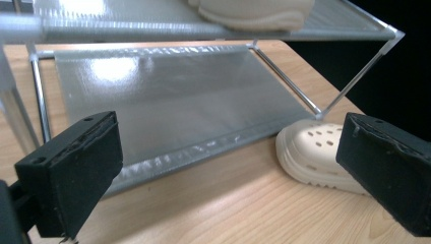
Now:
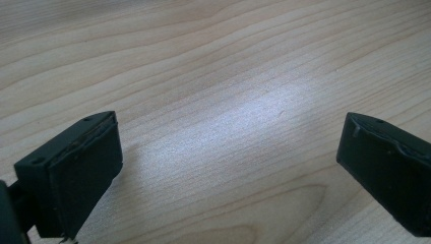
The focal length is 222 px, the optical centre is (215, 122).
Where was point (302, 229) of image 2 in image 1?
out of view
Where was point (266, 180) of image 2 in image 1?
out of view
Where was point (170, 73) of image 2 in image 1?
out of view
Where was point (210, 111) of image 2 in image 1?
out of view
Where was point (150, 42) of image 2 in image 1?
out of view
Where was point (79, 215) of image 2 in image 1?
on the gripper
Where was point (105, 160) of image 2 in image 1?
on the gripper
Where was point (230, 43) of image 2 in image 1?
out of view
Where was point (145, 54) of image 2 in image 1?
out of view
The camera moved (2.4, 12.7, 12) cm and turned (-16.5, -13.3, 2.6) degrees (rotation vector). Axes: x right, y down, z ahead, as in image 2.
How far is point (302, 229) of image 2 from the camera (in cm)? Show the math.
In image 1: out of view, so can't triangulate
Depth ≈ 9.8 cm
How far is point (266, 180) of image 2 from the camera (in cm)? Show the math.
In image 1: out of view, so can't triangulate
Depth ≈ 10.5 cm
